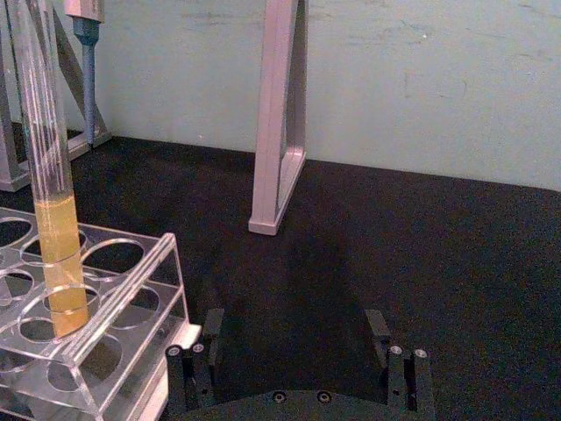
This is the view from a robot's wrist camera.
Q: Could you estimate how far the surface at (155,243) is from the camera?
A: Depth: 18.1 cm.
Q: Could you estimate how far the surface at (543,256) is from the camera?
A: Depth: 29.8 cm.
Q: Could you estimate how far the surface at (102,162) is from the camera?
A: Depth: 42.5 cm.
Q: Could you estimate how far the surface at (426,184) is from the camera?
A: Depth: 40.1 cm.
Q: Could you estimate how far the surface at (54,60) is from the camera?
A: Depth: 16.6 cm.
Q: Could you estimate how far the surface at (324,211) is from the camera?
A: Depth: 34.5 cm.
